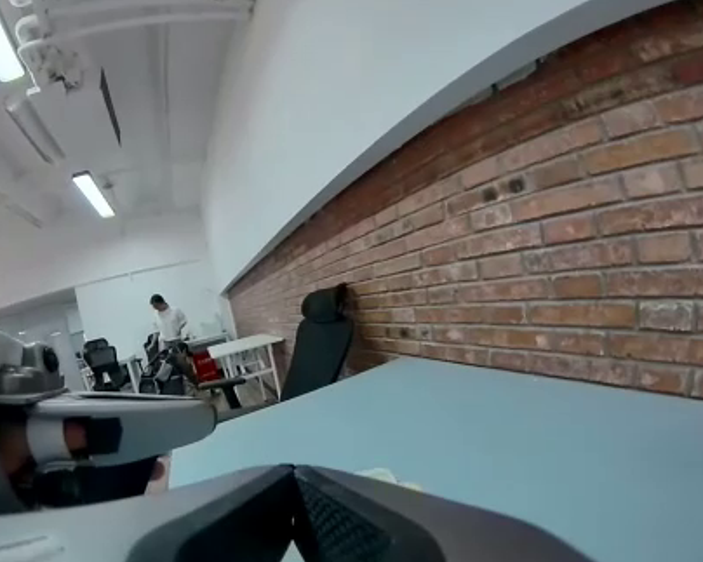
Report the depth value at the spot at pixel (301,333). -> The camera sees the spot at pixel (301,333) at a depth of 130.2cm.
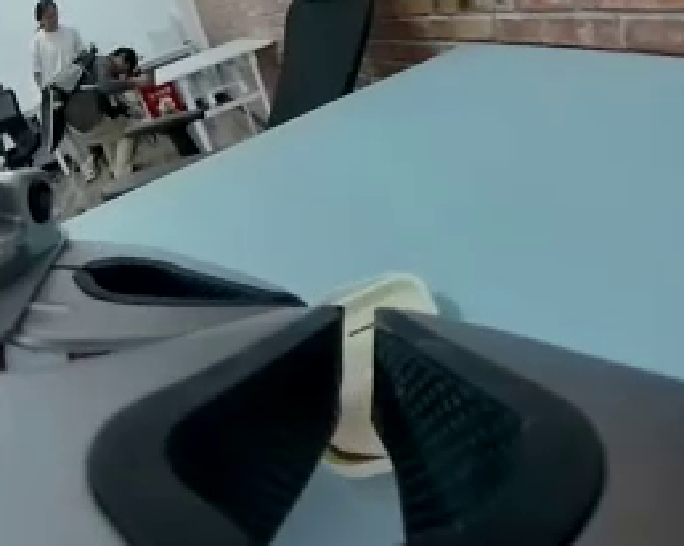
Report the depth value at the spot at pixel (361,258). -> The camera sees the spot at pixel (361,258) at a depth of 31.1cm.
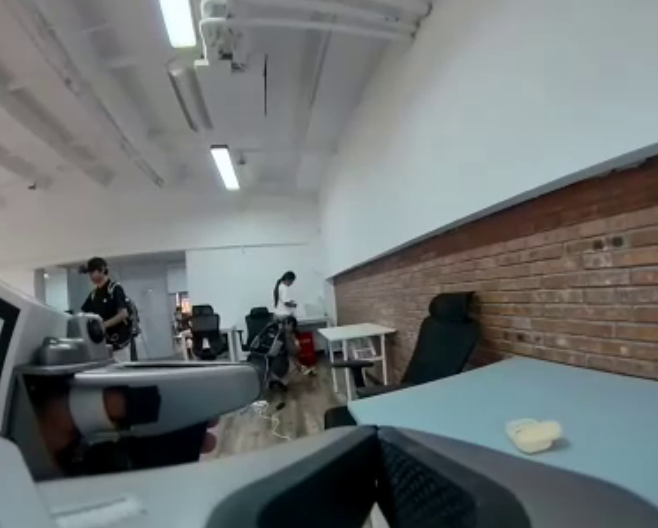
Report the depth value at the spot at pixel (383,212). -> The camera sees the spot at pixel (383,212) at a depth of 208.9cm.
